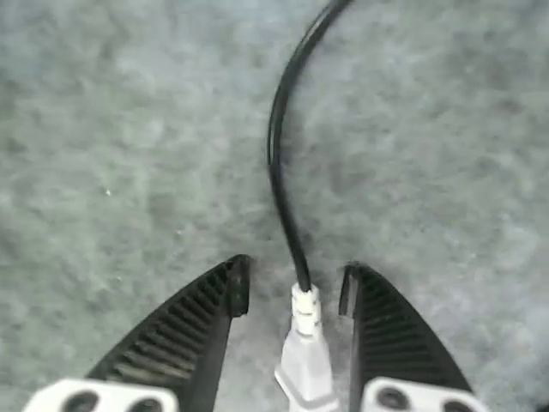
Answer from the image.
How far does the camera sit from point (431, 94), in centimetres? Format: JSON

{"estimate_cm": 10.4}

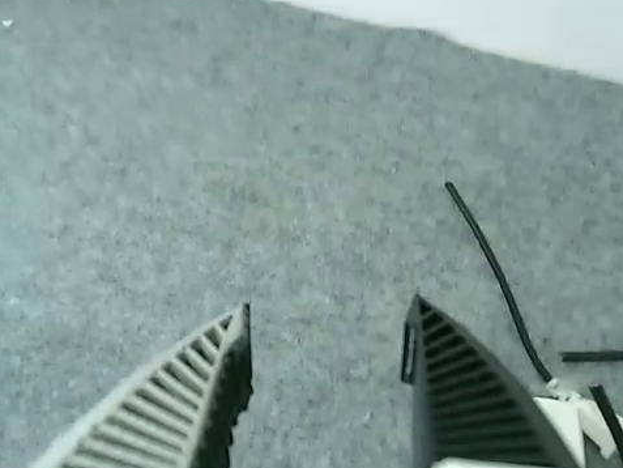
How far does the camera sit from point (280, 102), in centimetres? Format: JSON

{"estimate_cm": 39.5}

